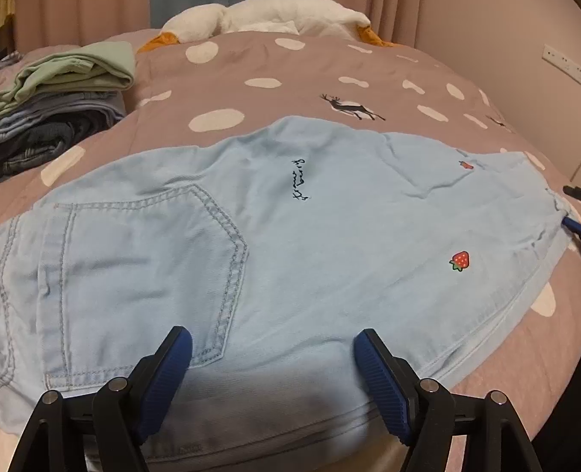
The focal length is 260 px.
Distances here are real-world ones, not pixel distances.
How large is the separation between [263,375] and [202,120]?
11.22 inches

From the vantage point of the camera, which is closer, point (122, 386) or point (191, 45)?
point (122, 386)

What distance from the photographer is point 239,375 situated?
90 mm

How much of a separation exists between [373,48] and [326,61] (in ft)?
0.747

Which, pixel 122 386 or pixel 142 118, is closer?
pixel 122 386

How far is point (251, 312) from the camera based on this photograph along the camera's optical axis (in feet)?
0.359

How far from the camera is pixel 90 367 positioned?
76 mm

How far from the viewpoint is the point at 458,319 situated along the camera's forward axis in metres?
0.118

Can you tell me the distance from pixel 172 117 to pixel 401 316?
12.70 inches

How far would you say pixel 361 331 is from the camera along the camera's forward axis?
10.1cm

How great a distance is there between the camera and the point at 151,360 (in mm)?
73

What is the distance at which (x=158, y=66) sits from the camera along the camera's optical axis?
0.391 meters

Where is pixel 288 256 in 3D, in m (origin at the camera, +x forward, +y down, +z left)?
(0.132, 0.010, 0.001)

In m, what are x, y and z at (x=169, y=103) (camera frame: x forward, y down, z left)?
(0.322, -0.200, 0.172)

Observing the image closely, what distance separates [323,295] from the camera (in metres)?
0.121

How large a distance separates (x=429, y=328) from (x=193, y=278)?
11.9 cm

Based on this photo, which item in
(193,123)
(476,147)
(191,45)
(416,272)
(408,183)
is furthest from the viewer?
(191,45)

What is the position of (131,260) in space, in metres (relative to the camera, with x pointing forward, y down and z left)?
(0.114, 0.011, 0.079)

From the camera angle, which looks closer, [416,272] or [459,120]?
[416,272]

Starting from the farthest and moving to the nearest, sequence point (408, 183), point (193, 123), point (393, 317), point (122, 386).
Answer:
point (193, 123) → point (408, 183) → point (393, 317) → point (122, 386)

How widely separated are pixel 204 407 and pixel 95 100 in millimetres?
370

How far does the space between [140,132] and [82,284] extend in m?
0.228

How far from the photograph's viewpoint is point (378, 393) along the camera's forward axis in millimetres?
78
